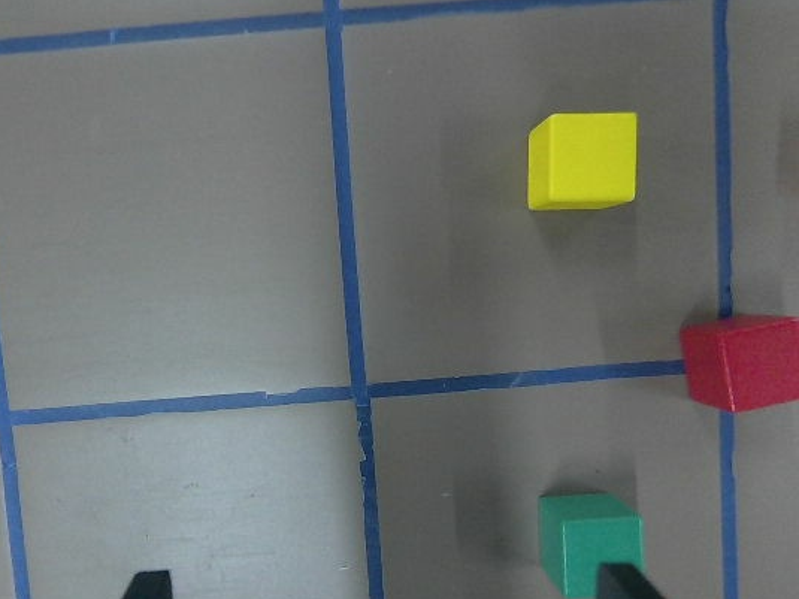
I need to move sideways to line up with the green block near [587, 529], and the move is 14 cm right.
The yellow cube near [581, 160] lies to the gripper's right.
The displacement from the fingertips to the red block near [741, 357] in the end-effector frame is 23 cm right, 2 cm up and 25 cm forward.
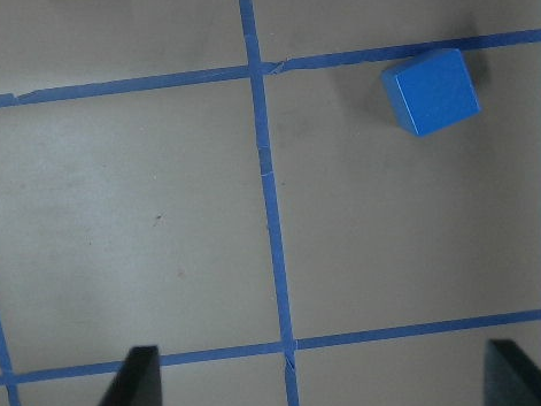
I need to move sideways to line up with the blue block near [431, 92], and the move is 9 cm right.
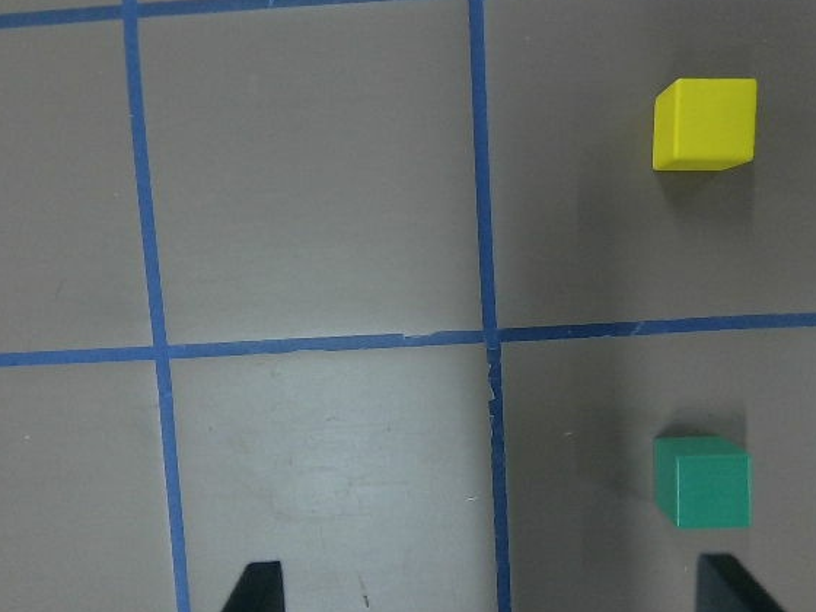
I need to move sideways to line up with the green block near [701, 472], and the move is 16 cm right.
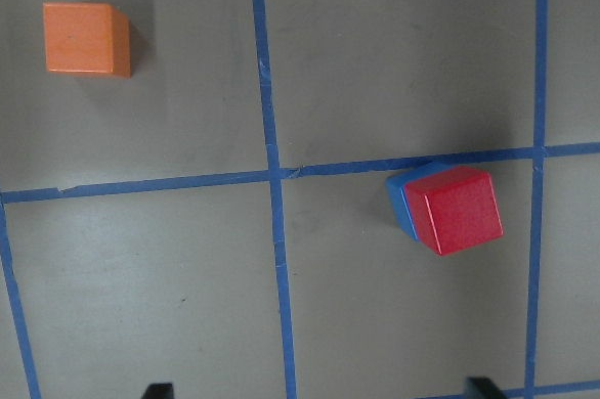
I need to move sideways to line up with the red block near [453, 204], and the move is 11 cm right.
